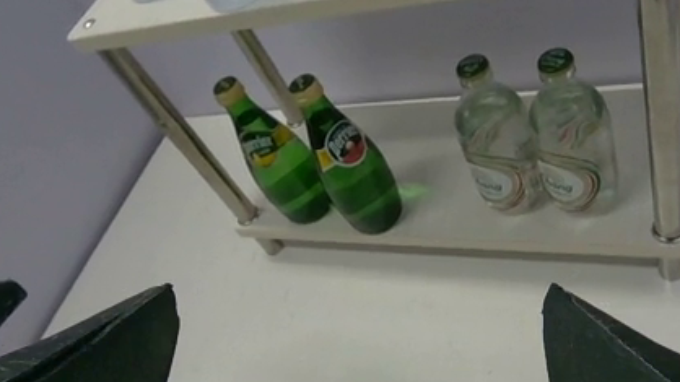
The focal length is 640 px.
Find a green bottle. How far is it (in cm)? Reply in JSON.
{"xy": [280, 163], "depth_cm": 64.6}
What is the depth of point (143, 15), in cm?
51.1
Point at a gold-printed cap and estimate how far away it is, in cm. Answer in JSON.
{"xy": [230, 90], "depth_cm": 59.4}
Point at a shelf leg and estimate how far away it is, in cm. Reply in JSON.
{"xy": [122, 60], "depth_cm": 57.6}
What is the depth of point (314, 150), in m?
0.59
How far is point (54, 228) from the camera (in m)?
0.91
